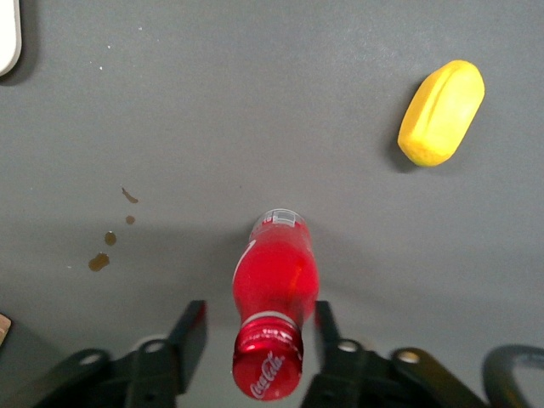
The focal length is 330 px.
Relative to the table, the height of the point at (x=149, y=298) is 0.0 cm.
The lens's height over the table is 29.5 cm.
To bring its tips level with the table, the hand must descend 15.2 cm.
